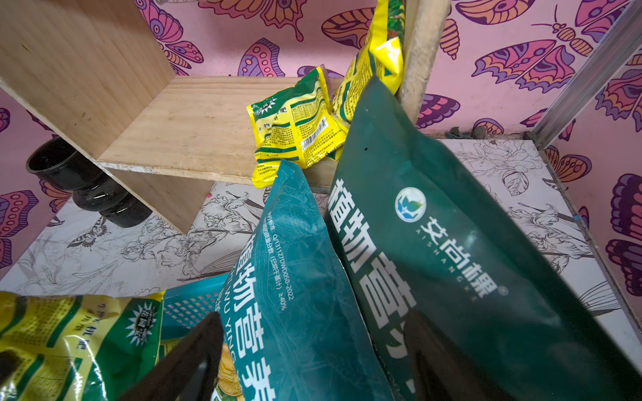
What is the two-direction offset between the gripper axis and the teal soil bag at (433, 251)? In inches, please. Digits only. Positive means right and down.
(2.4, -0.4)
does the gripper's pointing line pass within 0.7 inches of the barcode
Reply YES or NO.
NO
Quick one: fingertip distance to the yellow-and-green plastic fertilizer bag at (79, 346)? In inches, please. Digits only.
8.3
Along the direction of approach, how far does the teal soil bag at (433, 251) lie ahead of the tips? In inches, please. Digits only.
1.3
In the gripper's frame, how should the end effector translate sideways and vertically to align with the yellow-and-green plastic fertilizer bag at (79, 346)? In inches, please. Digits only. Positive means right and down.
(-7.3, 3.5)
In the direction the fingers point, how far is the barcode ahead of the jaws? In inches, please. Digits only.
6.8
